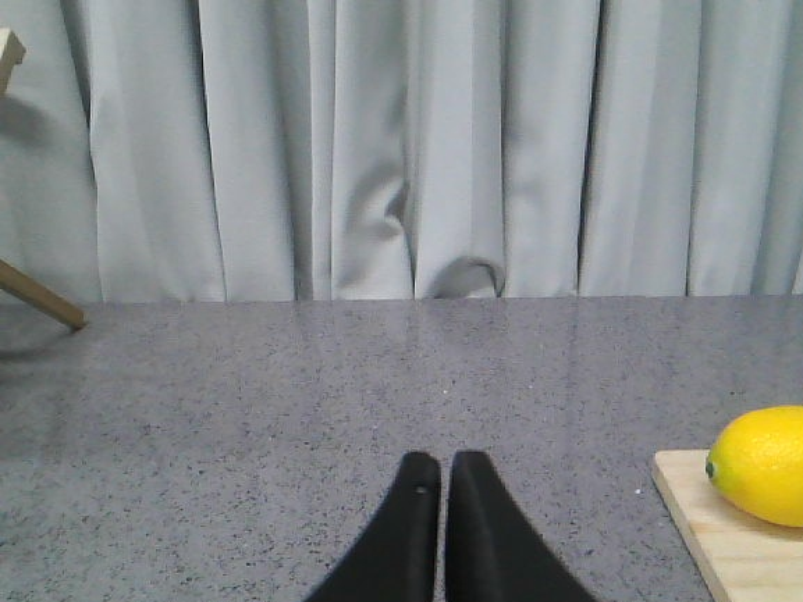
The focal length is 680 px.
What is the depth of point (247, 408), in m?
0.544
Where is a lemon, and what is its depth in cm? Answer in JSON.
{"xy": [792, 466], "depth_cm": 36.5}
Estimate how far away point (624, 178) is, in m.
0.694
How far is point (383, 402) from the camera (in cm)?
55.1
